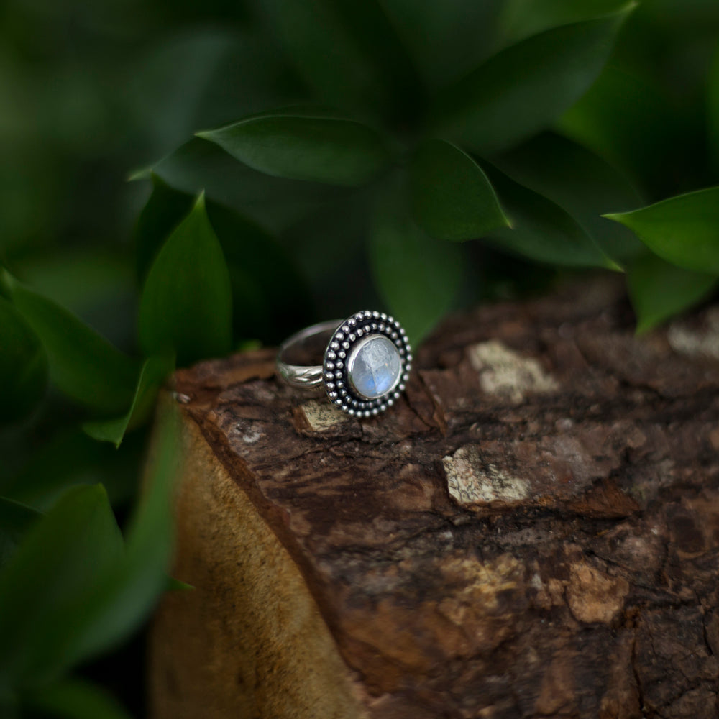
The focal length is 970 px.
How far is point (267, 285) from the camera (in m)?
0.191
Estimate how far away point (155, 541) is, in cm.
12.3
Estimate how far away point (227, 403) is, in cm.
16.4
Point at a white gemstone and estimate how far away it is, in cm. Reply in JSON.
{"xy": [374, 367], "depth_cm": 17.0}
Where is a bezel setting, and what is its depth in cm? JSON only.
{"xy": [349, 350], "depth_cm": 17.3}
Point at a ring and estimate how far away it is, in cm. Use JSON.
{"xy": [352, 362], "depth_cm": 17.0}
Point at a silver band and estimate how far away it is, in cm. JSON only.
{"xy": [303, 370], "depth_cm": 16.9}
